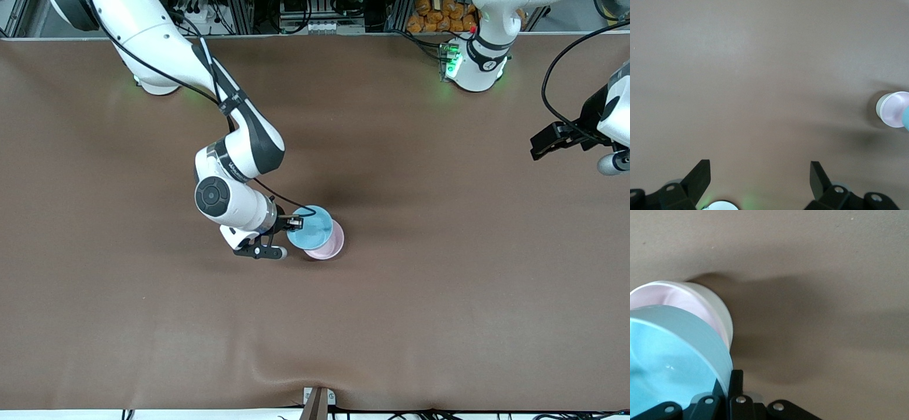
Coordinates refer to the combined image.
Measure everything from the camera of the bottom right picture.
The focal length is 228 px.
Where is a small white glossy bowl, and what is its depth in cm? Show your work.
Pixel: (717, 311)
Endpoints: (634, 289), (732, 323)
Size in pixels = √((732 − 634)² + (323 − 289)²) = 104 px
True size ≈ 9.9 cm
Distance from the camera = focal length × true size ÷ size in pixels = 228 × 9.9 ÷ 104 = 21.7 cm
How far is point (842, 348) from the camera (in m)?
0.221
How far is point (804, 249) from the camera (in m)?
0.205
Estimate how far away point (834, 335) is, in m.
0.219
